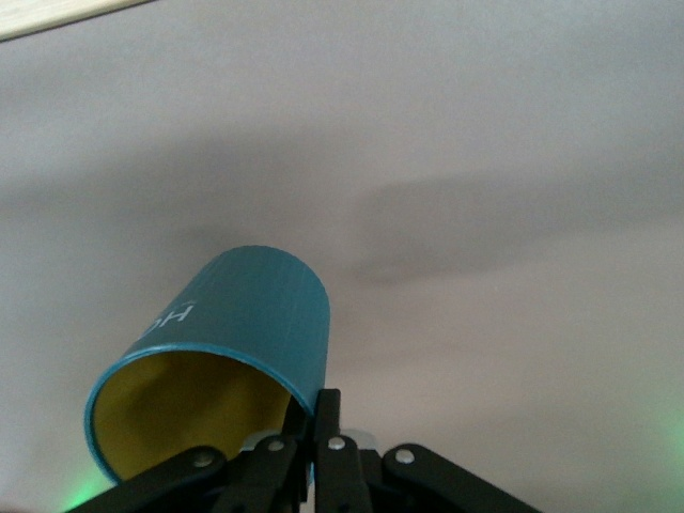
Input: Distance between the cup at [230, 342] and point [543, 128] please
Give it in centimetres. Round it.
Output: 28 centimeters
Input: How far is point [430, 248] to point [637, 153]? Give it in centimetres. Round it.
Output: 17 centimeters
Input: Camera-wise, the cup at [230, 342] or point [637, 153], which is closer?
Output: the cup at [230, 342]
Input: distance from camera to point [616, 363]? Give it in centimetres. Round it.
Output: 40 centimeters
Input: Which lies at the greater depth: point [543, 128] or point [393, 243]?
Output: point [393, 243]
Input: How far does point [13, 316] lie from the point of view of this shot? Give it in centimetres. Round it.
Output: 41 centimeters
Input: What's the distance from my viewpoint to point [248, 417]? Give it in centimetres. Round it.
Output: 20 centimeters
